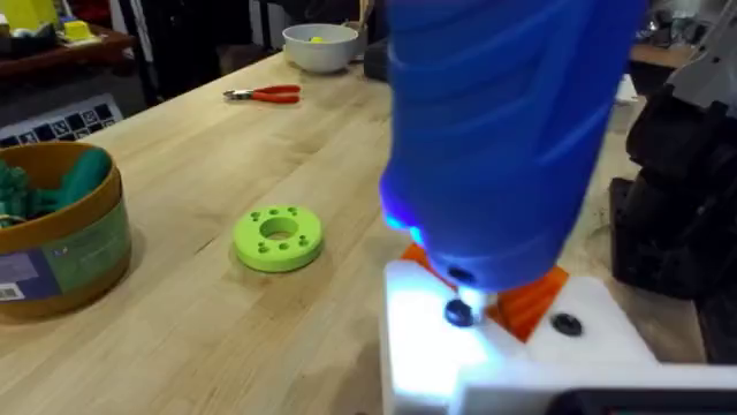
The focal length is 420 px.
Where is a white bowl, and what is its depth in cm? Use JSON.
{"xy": [324, 58], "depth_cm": 81.8}
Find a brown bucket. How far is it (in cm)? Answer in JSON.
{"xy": [65, 251], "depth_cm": 31.9}
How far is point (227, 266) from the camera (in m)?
0.40
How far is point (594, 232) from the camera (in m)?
0.47
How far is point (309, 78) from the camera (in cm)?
83.8
